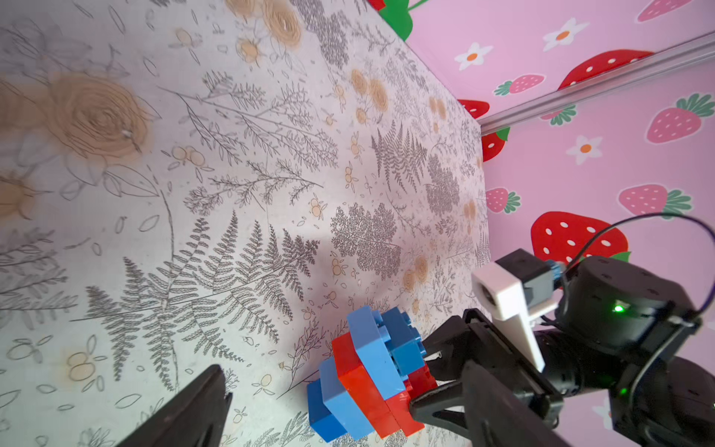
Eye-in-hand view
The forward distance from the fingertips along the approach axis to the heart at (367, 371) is 2.1 inches.
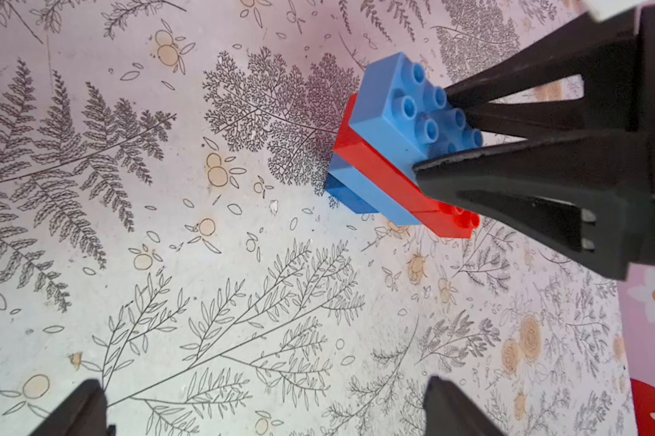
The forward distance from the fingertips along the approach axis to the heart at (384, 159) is 4.2 inches.
